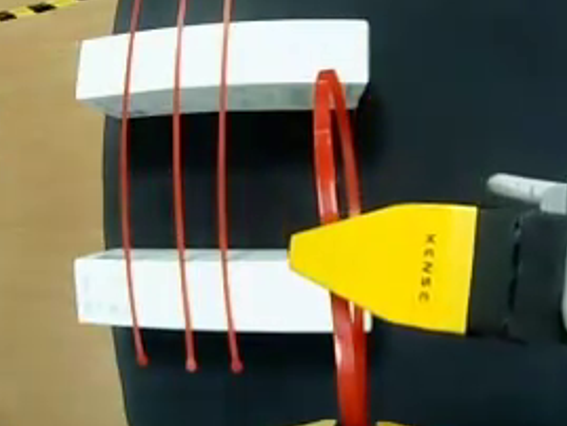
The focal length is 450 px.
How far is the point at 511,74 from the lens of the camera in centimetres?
47.1

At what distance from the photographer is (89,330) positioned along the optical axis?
4.339 feet

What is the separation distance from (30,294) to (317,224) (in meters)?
1.27

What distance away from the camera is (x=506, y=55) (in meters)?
0.47

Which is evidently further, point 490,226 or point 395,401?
point 395,401

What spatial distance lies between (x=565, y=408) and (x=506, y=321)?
1.834ft

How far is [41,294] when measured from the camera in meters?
1.34

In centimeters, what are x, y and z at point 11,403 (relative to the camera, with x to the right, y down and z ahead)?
(-107.1, 68.8, 136.1)

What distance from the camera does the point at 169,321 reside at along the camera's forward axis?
0.39 m

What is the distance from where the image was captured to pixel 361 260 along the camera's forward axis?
0.10 meters

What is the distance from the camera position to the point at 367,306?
0.10 meters

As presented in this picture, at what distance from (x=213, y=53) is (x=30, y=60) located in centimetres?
132.9

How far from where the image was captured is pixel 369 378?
0.49 meters

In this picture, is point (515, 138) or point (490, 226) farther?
point (515, 138)

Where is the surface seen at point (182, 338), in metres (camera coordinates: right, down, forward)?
(-0.122, 0.144, 0.501)

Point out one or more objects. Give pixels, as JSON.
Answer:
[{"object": "tape", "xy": [340, 199]}]

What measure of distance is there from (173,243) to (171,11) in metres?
0.28
